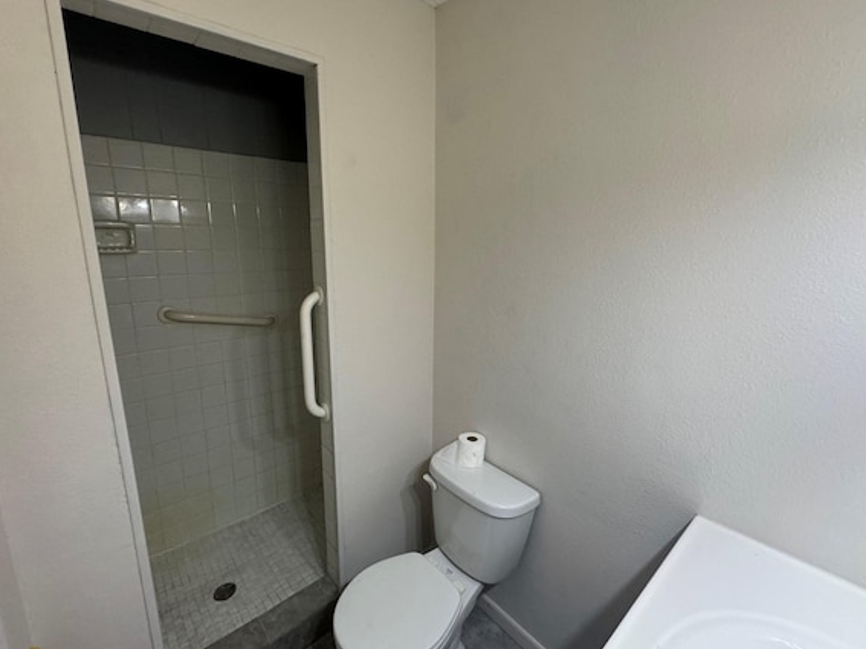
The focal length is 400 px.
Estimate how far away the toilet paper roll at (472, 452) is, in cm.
137.1
